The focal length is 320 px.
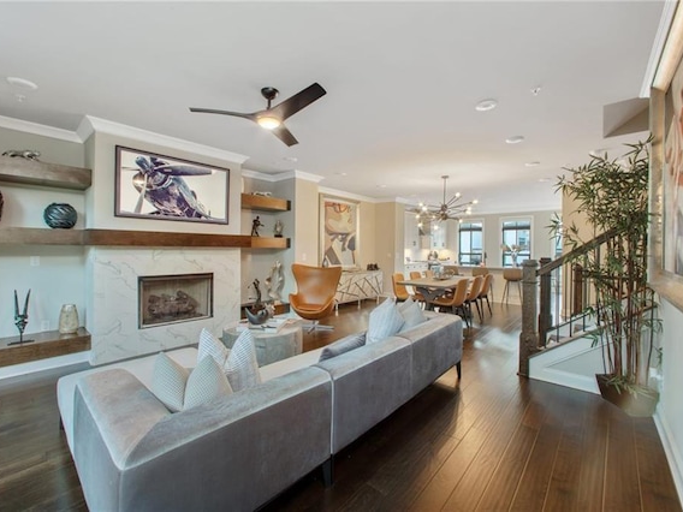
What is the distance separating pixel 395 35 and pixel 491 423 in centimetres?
282

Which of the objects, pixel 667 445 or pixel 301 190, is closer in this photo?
pixel 667 445

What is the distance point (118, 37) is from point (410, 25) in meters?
1.92

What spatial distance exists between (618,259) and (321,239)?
5.17 metres

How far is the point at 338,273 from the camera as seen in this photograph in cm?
540

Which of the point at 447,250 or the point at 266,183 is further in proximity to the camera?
the point at 447,250

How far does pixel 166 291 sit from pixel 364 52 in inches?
147

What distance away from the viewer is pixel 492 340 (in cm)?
465

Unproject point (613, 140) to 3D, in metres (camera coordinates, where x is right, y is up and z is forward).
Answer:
(3.36, 1.43, 4.14)

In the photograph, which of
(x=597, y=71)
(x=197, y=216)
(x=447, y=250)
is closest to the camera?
(x=597, y=71)

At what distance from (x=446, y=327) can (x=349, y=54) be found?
236 centimetres

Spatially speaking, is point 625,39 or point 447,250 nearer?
point 625,39

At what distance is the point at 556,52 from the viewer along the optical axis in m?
2.31

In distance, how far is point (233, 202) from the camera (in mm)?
4796

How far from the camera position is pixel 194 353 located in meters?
2.77

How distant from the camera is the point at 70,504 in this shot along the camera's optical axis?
161 centimetres

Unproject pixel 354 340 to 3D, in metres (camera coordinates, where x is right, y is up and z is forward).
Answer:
(0.09, -0.65, 2.47)

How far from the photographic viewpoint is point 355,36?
6.92ft

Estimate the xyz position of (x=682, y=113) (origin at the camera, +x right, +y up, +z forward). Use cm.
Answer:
(172, 72, 171)

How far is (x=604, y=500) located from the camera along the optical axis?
174 centimetres

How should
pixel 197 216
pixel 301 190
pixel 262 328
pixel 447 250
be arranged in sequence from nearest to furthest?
pixel 262 328
pixel 197 216
pixel 301 190
pixel 447 250

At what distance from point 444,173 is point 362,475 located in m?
5.12

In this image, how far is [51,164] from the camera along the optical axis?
10.8 ft
